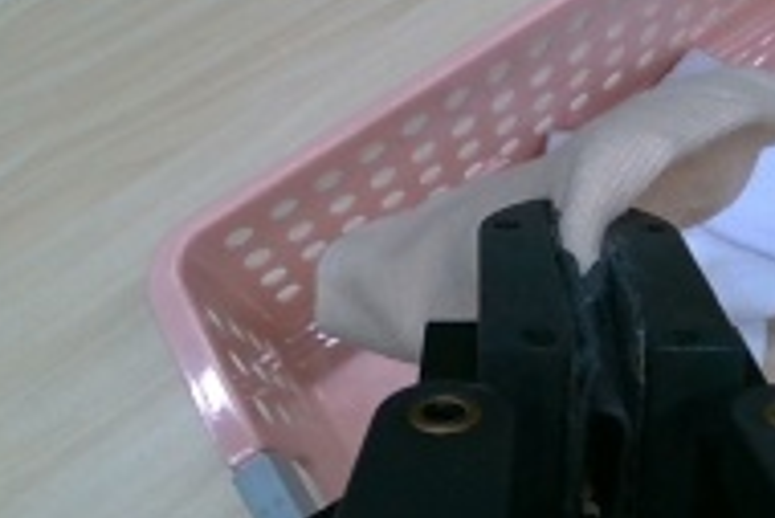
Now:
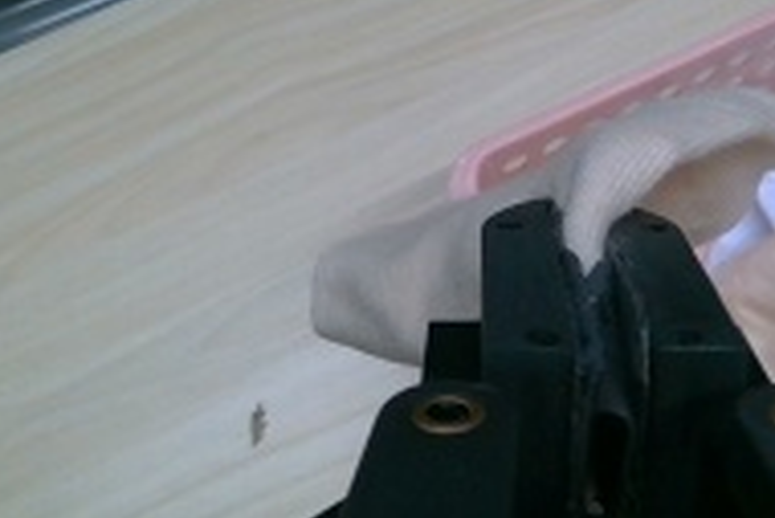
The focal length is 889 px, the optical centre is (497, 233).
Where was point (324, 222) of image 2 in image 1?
[83, 310]
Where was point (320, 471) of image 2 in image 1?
out of view
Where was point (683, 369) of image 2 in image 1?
on the gripper
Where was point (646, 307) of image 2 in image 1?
on the gripper
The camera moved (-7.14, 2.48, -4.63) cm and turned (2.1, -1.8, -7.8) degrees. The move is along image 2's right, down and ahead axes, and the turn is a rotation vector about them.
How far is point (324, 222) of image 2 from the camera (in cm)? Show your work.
Same point in image 1: (83, 310)
Lens distortion: small
Without the rotation = (83, 310) rotated by (-2.1, 1.8, 7.8) degrees = (107, 287)
Disparity in x = 107 − 324 = -217 px
Pixels from centre = 107 − 497 = -390 px
Depth = (focal length × move right − pixels from centre × move ahead) ÷ disparity = (889 × (-7.14) − (-390) × (-4.63)) ÷ (-217) = (-6347.46 − 1805.7) ÷ (-217) = -8153.16 ÷ (-217) = 37.6 cm
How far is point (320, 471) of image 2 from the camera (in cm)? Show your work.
Same point in image 1: out of view, so can't triangulate
Depth ≈ 33.3 cm
